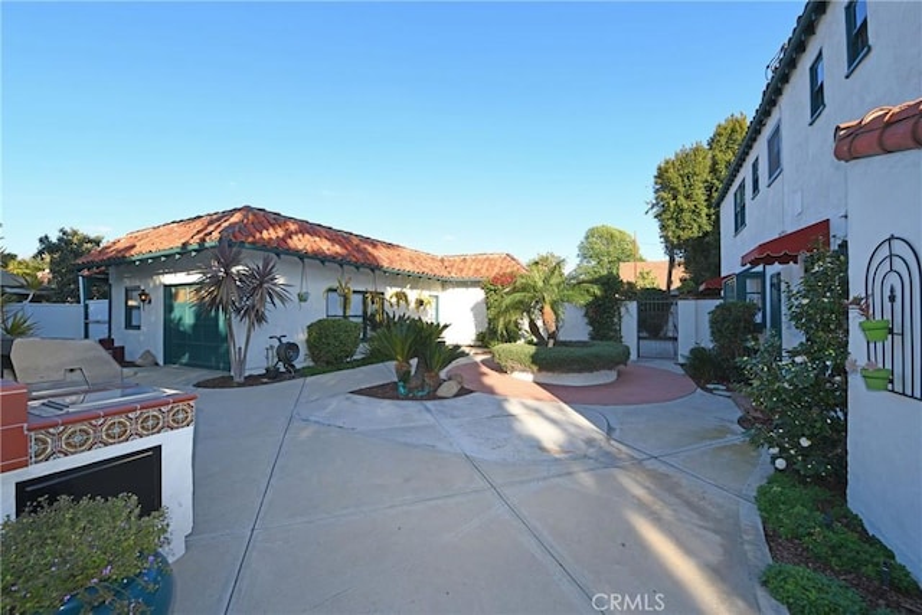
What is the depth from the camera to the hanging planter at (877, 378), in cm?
288.3
